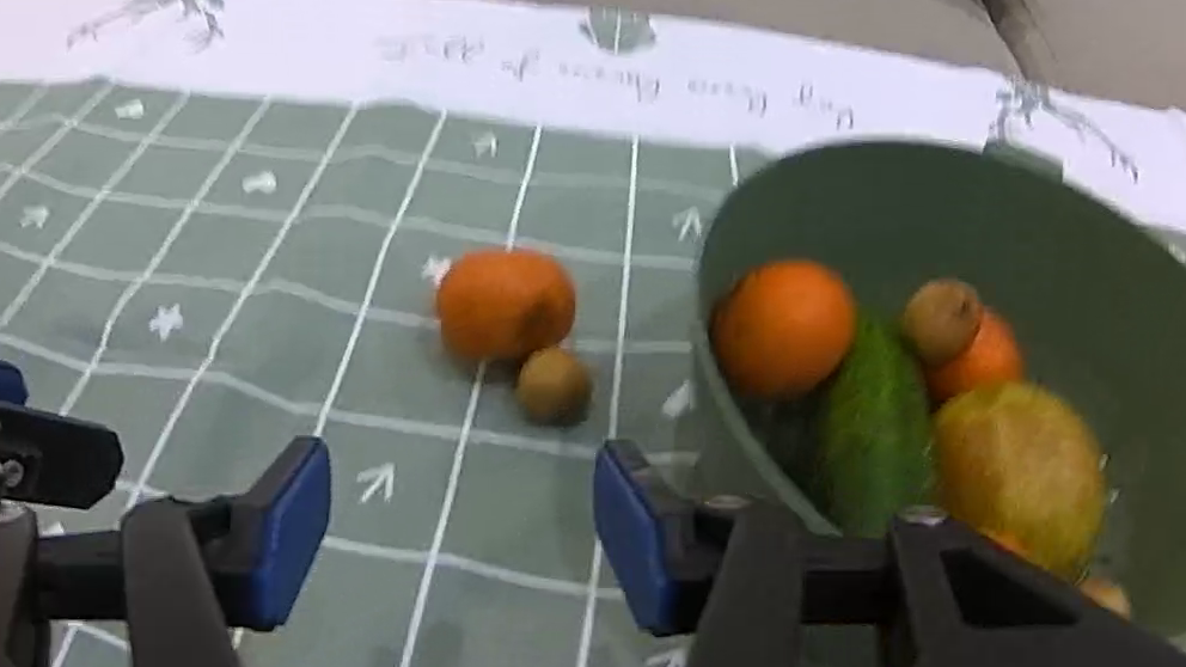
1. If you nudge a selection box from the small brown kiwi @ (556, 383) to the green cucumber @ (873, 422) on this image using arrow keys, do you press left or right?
Right
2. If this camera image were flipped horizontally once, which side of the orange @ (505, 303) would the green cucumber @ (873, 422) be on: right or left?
Left
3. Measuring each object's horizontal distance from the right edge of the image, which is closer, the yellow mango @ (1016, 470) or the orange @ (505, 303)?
The yellow mango
